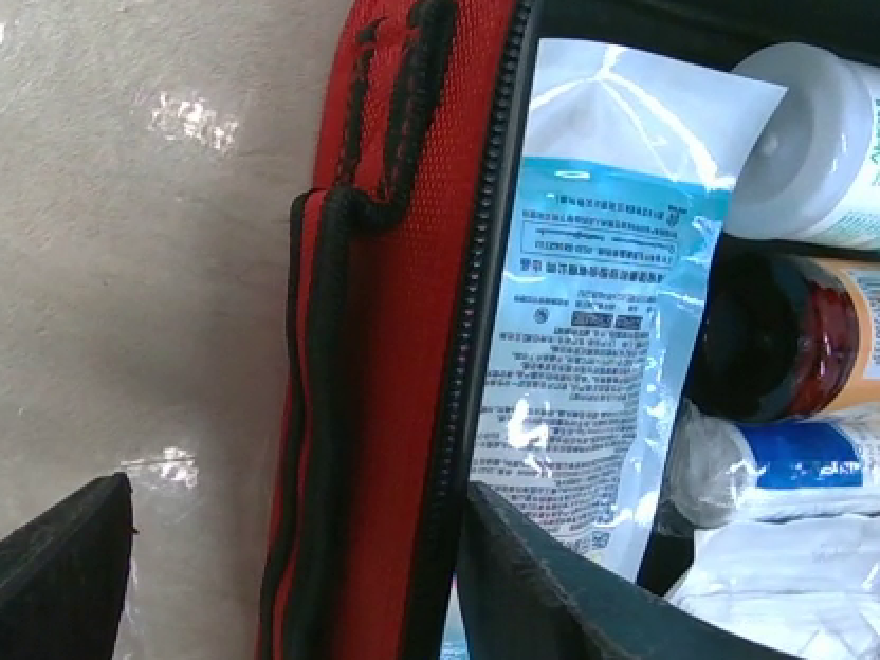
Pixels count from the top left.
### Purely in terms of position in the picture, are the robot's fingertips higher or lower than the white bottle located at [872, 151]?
lower

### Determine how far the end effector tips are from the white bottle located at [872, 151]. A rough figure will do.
6 inches

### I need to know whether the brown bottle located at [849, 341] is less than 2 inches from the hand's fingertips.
no

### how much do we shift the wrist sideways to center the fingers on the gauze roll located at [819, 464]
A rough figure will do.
5 inches right

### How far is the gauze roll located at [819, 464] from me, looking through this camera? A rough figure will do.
9 inches

